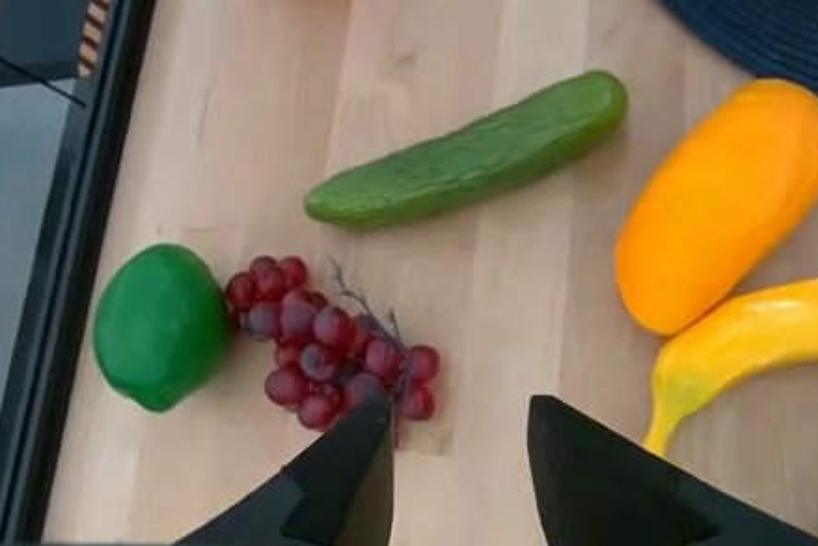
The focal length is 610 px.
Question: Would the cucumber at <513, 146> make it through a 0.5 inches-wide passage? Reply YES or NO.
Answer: NO

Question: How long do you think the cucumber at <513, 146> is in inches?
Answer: 6.1 inches

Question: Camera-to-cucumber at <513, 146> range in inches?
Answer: 10.9 inches

